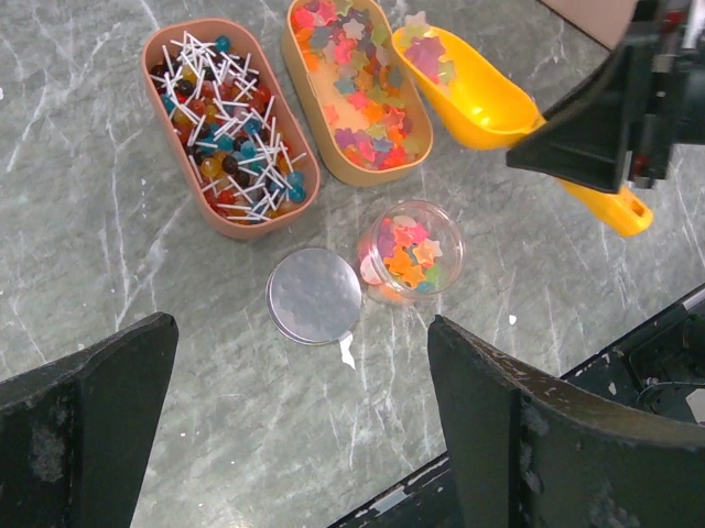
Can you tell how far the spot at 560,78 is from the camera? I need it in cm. Approximately 58.9cm.
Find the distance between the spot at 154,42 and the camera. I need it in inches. 15.0in or so.
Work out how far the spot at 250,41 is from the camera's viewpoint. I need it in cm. It's 41.2cm away.
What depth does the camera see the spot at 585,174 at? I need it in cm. It's 33.0cm away.
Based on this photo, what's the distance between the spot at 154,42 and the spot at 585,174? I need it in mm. Close to 346mm.
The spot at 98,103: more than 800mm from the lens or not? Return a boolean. False
